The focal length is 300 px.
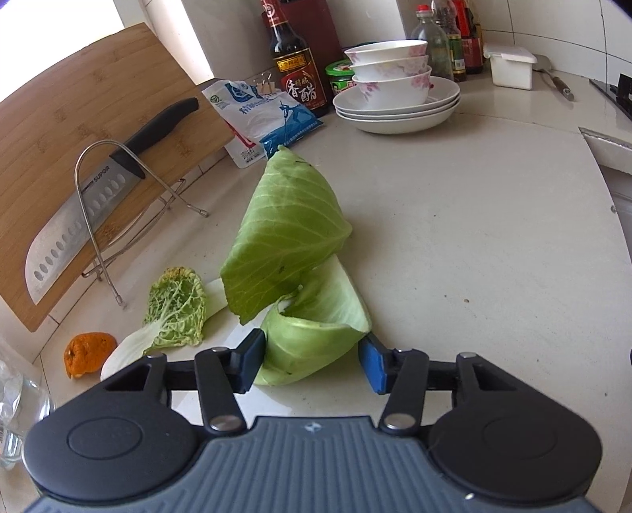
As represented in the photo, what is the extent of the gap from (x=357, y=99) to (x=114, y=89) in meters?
0.334

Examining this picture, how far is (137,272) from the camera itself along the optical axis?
0.301 metres

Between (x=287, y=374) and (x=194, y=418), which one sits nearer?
(x=287, y=374)

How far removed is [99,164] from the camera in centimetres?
24.6

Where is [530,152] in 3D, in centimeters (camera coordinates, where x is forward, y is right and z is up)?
(25.8, 24.5, 12.0)

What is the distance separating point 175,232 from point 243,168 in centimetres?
14.0

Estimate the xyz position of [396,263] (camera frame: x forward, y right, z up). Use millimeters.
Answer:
(205, 57, -5)

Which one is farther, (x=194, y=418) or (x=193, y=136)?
(x=193, y=136)

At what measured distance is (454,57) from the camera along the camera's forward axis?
1.500 feet

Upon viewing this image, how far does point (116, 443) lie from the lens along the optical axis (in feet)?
0.144

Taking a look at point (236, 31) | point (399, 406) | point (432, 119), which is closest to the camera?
point (399, 406)

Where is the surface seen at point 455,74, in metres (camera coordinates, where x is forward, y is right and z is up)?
(0.481, 0.289, 0.380)

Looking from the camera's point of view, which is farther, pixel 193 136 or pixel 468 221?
pixel 193 136

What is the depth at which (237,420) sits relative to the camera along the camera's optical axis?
6.0 cm

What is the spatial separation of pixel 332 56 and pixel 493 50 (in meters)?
0.338

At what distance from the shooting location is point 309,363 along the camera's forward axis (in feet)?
0.413

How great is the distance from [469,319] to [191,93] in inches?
15.88

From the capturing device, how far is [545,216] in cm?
19.2

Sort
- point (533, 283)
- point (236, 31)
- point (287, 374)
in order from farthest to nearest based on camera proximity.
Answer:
point (236, 31) > point (533, 283) > point (287, 374)

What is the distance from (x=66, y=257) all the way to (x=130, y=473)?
28.8 centimetres

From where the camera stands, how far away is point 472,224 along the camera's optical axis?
210 millimetres

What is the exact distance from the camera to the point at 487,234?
0.650ft

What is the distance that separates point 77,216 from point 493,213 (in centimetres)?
39.0
